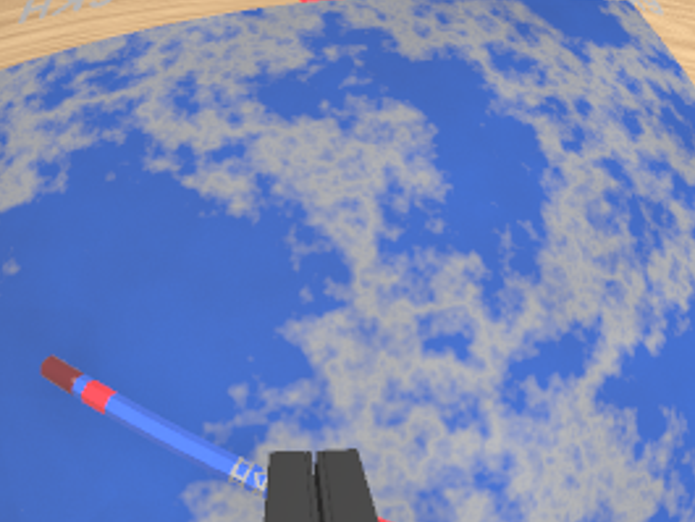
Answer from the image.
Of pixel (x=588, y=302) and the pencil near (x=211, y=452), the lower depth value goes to the pencil near (x=211, y=452).
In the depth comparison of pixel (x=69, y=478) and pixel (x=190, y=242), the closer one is pixel (x=69, y=478).
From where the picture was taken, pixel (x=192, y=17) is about 18.9 centimeters away.
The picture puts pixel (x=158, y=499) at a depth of 11.4 centimeters.
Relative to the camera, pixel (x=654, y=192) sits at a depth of 17.1 centimeters.
